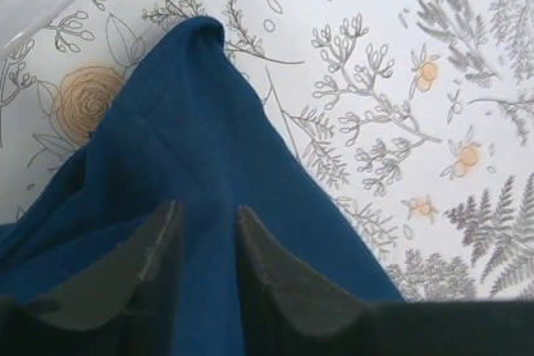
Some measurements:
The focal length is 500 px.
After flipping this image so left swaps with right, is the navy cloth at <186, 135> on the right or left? right
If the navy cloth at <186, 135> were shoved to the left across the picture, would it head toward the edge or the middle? the edge
